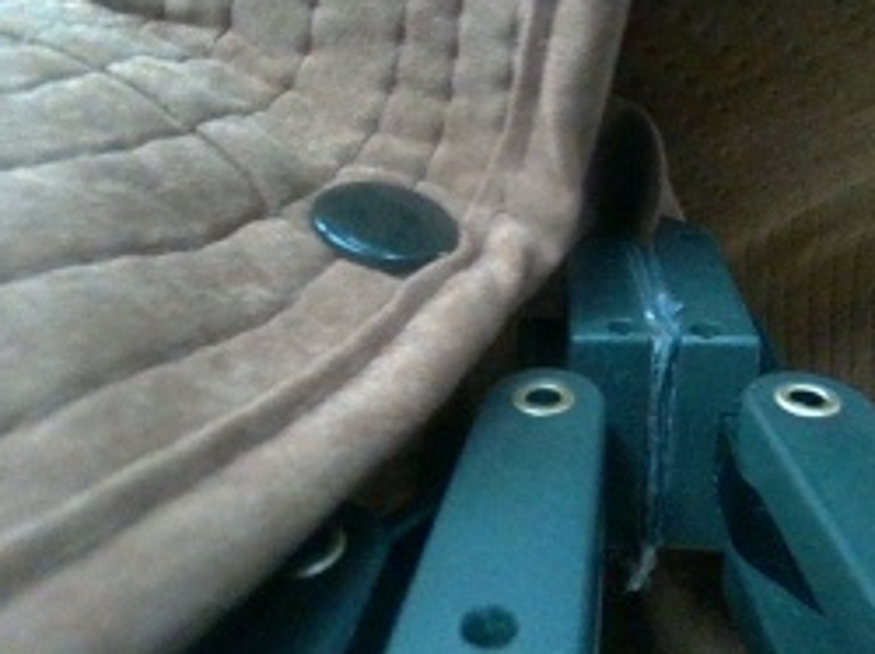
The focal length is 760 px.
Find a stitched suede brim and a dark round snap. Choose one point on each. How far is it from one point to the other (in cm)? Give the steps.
Stitched suede brim: at (166, 260), depth ≈ 7.0 cm
Dark round snap: at (386, 225), depth ≈ 8.3 cm
Offset in the image plane ≈ 1.8 cm
Depth offset = 8.3 − 7.0 = 1.3 cm
Distance = √(offset in the image plane² + depth offset²) = √(1.8² + 1.3²) = 2.2 cm
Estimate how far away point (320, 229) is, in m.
0.080
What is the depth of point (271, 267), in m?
0.076
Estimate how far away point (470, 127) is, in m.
0.091
